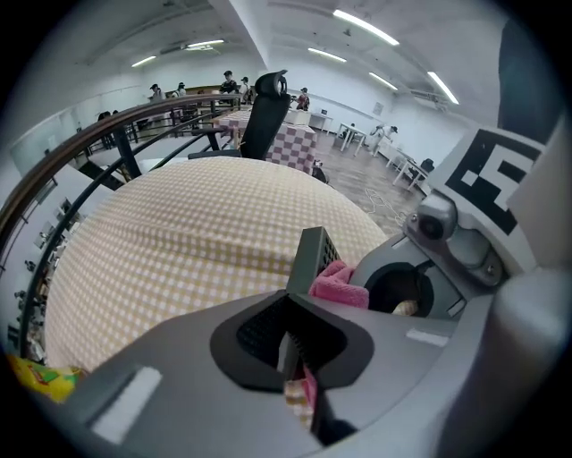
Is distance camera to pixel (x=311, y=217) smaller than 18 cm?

No

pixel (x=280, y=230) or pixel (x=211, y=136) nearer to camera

Pixel (x=280, y=230) is in front.

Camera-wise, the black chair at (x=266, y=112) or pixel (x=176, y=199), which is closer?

That would be pixel (x=176, y=199).

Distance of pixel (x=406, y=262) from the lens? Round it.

Approximately 8 cm.

